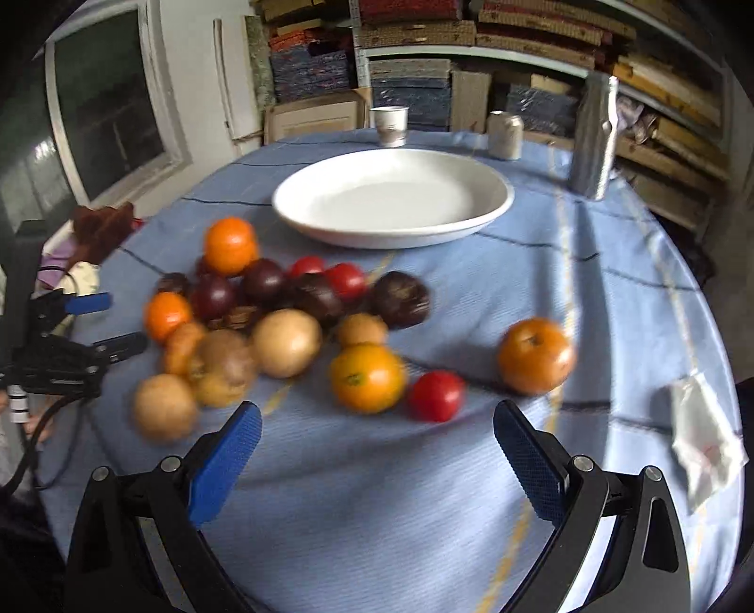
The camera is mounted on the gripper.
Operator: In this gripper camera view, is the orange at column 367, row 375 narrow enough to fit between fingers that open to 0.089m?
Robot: Yes
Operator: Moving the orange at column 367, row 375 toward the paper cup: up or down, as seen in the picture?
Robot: Up
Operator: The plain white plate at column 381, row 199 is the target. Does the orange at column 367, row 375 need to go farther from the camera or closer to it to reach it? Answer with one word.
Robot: Farther
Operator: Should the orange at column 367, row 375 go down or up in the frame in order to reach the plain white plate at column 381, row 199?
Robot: Up
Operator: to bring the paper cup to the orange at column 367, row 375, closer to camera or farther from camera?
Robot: Closer
